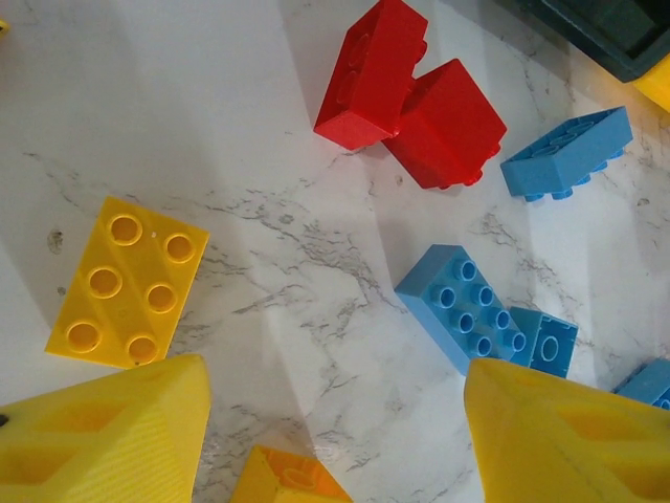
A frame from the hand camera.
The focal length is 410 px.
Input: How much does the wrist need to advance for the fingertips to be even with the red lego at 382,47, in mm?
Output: 94 millimetres
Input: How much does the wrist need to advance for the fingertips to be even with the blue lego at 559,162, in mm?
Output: 119 millimetres
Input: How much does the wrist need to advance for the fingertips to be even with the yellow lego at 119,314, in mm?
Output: 26 millimetres
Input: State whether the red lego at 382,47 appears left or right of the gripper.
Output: Right
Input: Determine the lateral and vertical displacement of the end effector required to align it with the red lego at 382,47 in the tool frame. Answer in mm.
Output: 15 millimetres to the right and 64 millimetres up
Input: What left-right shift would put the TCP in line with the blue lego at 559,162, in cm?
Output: 10.2 centimetres to the right
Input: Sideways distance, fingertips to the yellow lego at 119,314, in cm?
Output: 6.5 centimetres to the left
